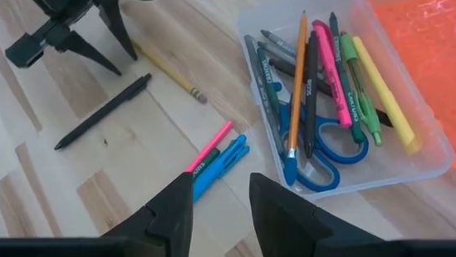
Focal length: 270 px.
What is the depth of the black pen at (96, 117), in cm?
32.3
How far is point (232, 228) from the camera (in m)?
0.26
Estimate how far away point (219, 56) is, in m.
0.33
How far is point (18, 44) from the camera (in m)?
0.28
